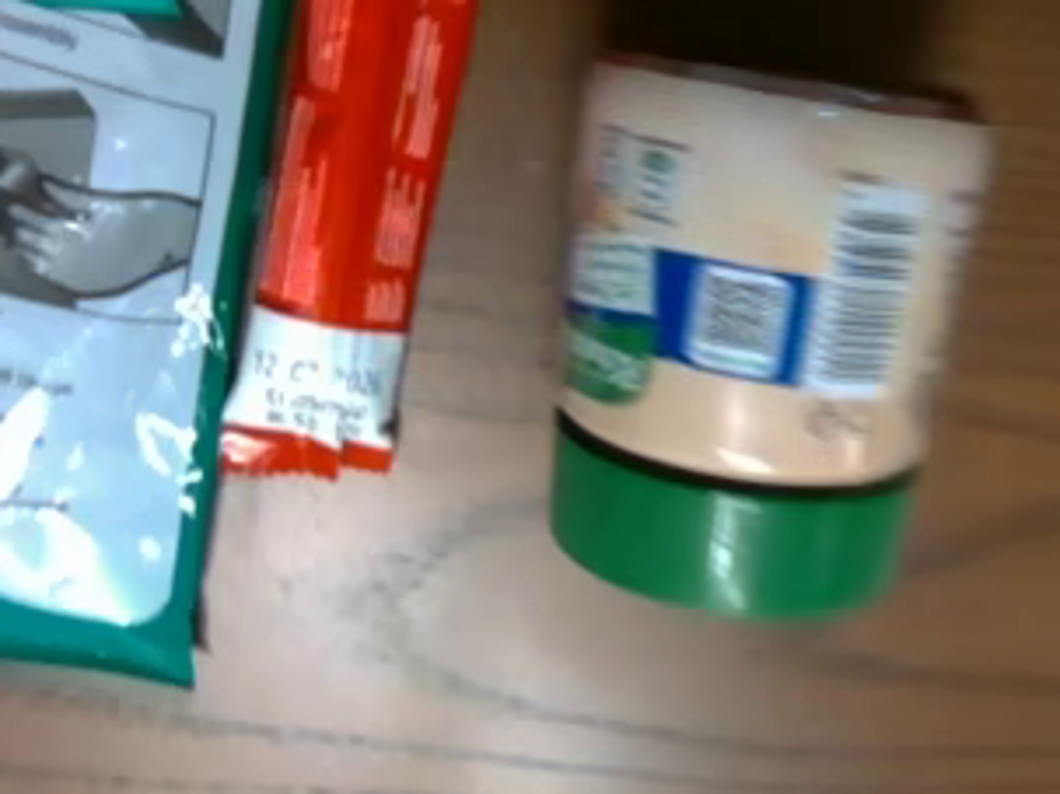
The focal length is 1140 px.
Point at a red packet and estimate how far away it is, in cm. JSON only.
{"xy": [306, 344], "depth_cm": 21.1}
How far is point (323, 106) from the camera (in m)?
0.195
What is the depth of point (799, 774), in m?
0.287
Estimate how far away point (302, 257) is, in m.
0.204
